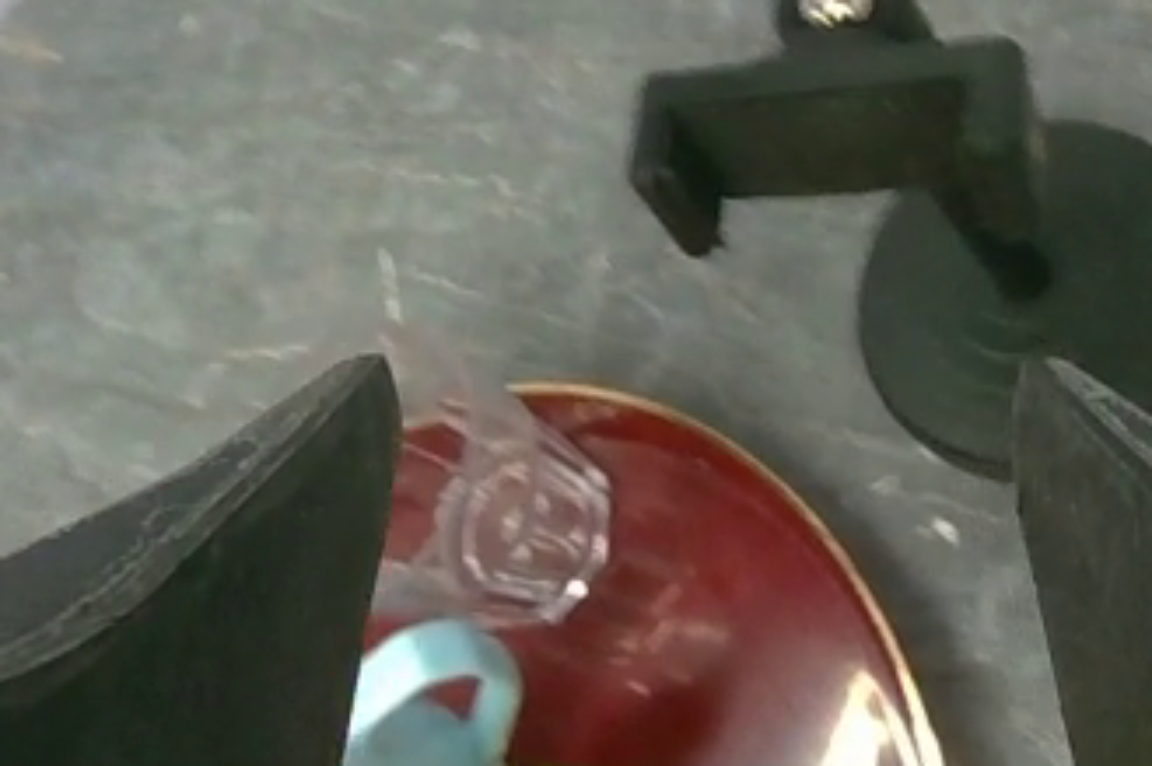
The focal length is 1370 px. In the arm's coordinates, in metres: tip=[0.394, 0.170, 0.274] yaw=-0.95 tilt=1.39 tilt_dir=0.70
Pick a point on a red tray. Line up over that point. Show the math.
Red tray: pixel (733, 666)
Spot straight below the gripper: (1124, 724)
Gap right in the image ≈ -0.111 m
Gap up in the image ≈ 0.024 m
Image right, in the arm's axes = (cos(yaw), sin(yaw)) = (cos(-0.95), sin(-0.95)) = (0.582, -0.813)
Image up, in the arm's axes = (-sin(yaw), cos(yaw)) = (0.813, 0.582)
Move = gap right × image right + gap up × image up = -0.111 × (0.582, -0.813) + 0.024 × (0.813, 0.582) = (-0.045, 0.104) m
Goal = tip + move = (0.394, 0.170) + (-0.045, 0.104) = (0.349, 0.274) m
Distance to move = √((-0.045)² + 0.104²) = 0.113 m
Lined up before moving (within 0.02 m)? 0.113 ≥ 0.02, so no
